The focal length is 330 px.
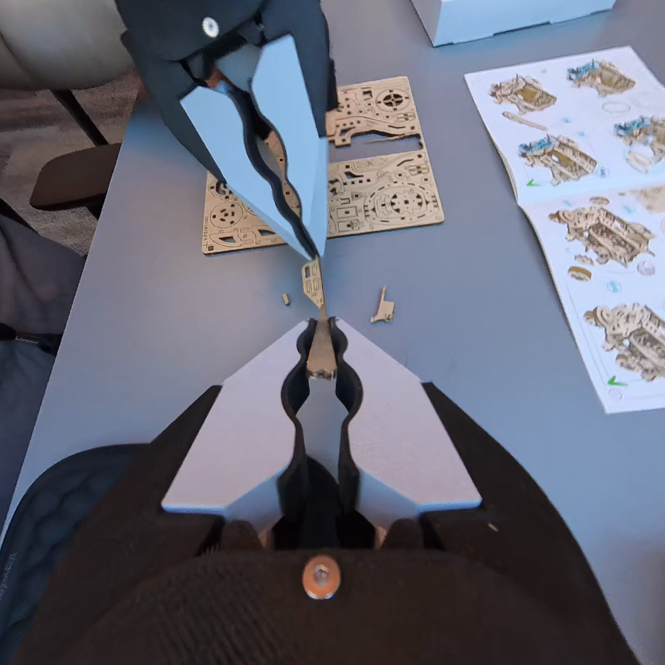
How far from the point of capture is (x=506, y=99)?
289mm

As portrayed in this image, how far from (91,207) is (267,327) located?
17.94 inches

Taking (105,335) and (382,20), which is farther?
(382,20)

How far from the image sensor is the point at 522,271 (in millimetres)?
220

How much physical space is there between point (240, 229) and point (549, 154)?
23.7 cm

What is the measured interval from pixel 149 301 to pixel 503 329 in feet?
0.796

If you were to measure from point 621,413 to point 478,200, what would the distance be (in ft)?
0.543

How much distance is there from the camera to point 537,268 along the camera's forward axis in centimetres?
22.0

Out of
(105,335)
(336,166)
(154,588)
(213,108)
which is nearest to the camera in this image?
(154,588)

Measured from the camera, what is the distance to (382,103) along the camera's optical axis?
0.975 feet

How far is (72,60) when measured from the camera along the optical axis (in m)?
0.283

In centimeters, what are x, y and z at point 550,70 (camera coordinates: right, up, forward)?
(18.8, 22.5, 29.9)

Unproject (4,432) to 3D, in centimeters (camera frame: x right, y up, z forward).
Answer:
(-25.4, -7.8, 24.1)

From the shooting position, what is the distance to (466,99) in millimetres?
296

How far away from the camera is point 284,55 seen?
15.3 centimetres

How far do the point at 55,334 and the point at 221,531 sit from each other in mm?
308

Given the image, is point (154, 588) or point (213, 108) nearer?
point (154, 588)

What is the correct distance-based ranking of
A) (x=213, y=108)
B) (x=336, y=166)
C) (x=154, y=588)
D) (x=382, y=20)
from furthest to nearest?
(x=382, y=20)
(x=336, y=166)
(x=213, y=108)
(x=154, y=588)

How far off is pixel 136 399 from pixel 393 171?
9.84 inches

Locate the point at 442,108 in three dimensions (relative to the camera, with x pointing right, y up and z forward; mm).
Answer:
(93, 192, 293)

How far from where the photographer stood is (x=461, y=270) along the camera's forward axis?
0.224m

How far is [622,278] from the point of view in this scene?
0.207m

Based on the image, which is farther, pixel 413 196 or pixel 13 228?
pixel 13 228
